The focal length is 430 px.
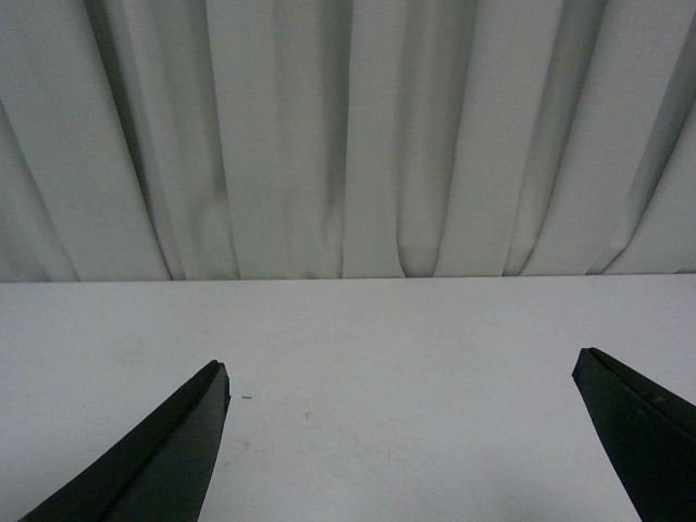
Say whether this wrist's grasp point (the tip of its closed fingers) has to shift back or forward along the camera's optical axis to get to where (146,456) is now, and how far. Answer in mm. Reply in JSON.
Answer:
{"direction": "back", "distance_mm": 30}

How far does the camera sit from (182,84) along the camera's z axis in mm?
472

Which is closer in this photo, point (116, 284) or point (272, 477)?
point (272, 477)

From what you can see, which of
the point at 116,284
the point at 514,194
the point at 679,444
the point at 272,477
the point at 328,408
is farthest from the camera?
the point at 116,284

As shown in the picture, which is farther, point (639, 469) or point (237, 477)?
point (237, 477)

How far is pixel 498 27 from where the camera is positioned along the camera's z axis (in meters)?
0.414

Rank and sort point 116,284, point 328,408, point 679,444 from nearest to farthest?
point 679,444, point 328,408, point 116,284

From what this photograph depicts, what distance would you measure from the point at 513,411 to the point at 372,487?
0.525 ft

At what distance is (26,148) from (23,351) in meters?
0.240

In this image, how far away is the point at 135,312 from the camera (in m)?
0.567

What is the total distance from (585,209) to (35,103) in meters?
0.648

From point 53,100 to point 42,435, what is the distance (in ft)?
1.142

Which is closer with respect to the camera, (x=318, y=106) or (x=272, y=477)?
(x=272, y=477)

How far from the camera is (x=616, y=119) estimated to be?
458mm

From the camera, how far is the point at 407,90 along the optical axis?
46.7 cm

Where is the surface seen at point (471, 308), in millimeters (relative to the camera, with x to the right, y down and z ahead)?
(160, 55, 564)

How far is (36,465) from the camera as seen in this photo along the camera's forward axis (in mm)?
379

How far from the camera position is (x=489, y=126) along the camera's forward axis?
47.1 cm

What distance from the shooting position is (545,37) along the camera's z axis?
418 mm

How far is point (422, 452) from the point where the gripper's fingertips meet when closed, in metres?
0.318

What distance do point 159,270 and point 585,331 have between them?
572 mm

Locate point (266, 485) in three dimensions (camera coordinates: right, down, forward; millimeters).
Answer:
(-67, 181, 355)

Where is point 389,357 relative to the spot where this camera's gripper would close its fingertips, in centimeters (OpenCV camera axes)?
(3.9, 8.0, 38.7)

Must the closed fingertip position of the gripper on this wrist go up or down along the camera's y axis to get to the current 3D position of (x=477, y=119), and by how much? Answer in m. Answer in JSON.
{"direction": "up", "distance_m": 0.182}

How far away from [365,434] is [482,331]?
0.208 m

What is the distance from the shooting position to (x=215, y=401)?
0.093m

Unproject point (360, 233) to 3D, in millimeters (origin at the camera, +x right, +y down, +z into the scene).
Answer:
(16, -43, 566)
